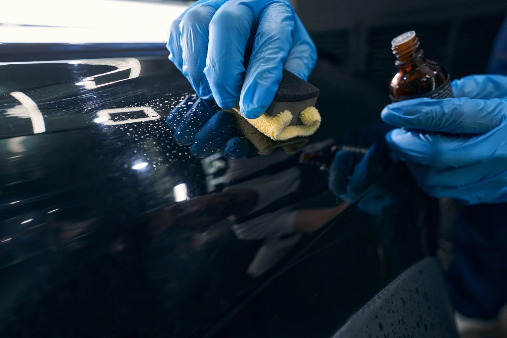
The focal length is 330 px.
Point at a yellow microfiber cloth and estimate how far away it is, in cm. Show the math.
Pixel: (283, 122)
Edges: (235, 112), (320, 123)
Apparent size = sqrt((320 - 235)^2 + (123 - 112)^2) = 86 px
True size: about 5.6 cm
Depth = focal length * true size / apparent size = 330 * 5.6 / 86 = 21.5 cm
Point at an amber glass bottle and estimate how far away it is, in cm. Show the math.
Pixel: (417, 72)
Edges: (394, 38), (434, 98)
Apparent size = sqrt((434 - 394)^2 + (98 - 38)^2) = 72 px
True size: about 5.0 cm
Depth = focal length * true size / apparent size = 330 * 5.0 / 72 = 22.9 cm
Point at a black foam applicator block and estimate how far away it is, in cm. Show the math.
Pixel: (289, 93)
Edges: (245, 56), (305, 108)
Apparent size = sqrt((305 - 245)^2 + (108 - 56)^2) = 79 px
True size: about 5.1 cm
Depth = focal length * true size / apparent size = 330 * 5.1 / 79 = 21.3 cm
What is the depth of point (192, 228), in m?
0.161
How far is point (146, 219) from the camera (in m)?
0.157
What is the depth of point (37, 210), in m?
0.148
